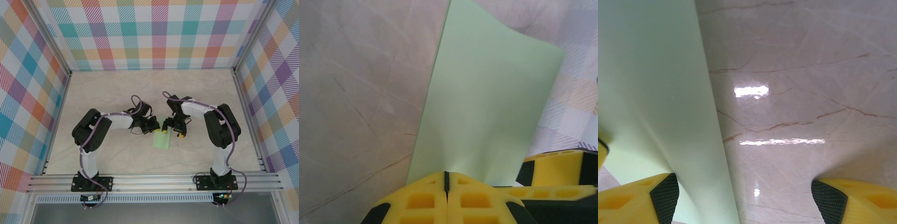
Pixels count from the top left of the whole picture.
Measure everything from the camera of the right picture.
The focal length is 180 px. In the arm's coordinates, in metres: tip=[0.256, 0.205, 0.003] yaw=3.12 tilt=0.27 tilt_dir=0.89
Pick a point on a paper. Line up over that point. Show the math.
Paper: pixel (649, 84)
Going straight down, the gripper lands at: (748, 177)
Gap right in the picture ≈ -0.034 m
Gap up in the picture ≈ 0.053 m
Picture right, in the arm's axes = (cos(yaw), sin(yaw)) = (cos(3.12), sin(3.12)) = (-1.000, 0.022)
Picture up, in the arm's axes = (-sin(yaw), cos(yaw)) = (-0.022, -1.000)
Move = gap right * picture right + gap up * picture up = -0.034 * (-1.000, 0.022) + 0.053 * (-0.022, -1.000) = (0.033, -0.054) m
Goal = tip + move = (0.256, 0.205) + (0.033, -0.054) = (0.289, 0.151) m
Length of the move = sqrt(0.033^2 + (-0.054)^2) = 0.063 m
Lined up to begin with (within 0.02 m)? 0.063 >= 0.02, so no
